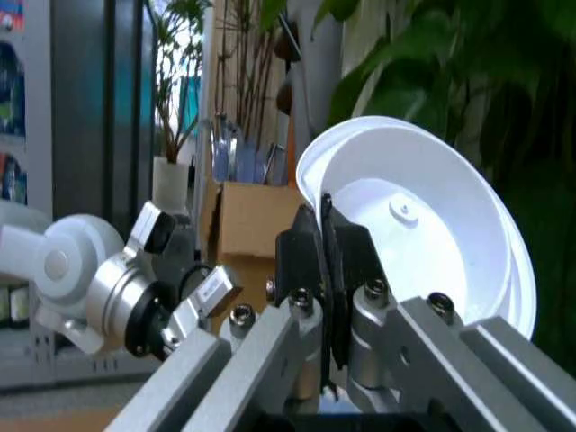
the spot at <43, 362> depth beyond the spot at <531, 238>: 0.562 m
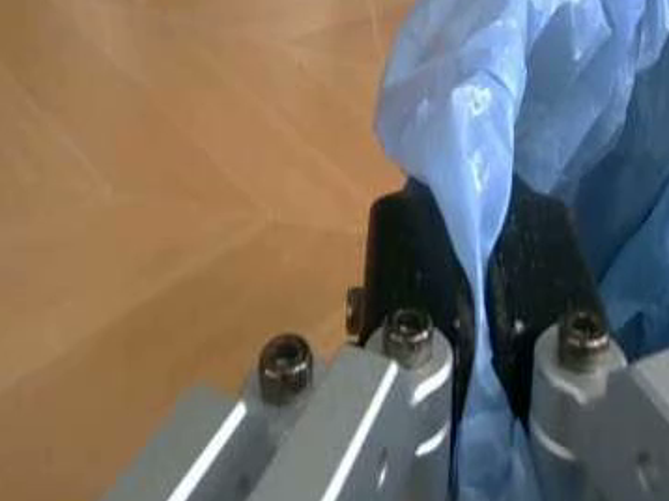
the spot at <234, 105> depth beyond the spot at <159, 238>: 0.202 m
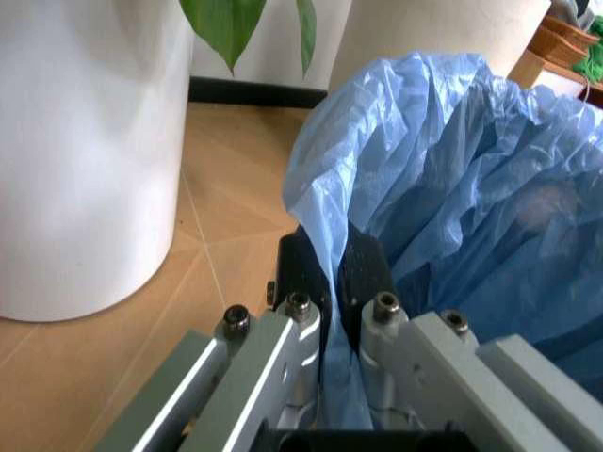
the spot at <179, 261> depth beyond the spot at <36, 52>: 0.321 m
